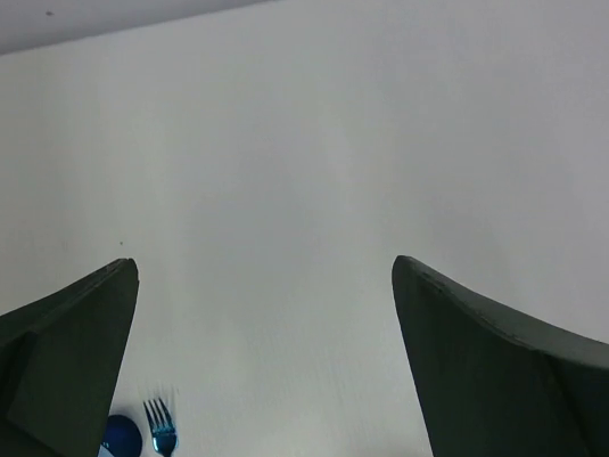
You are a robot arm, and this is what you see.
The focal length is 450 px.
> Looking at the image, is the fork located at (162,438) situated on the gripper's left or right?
Left.
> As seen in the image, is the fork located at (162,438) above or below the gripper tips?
Below.
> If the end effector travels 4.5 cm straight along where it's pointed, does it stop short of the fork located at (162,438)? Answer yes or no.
No.
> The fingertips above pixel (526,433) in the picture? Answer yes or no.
Yes.
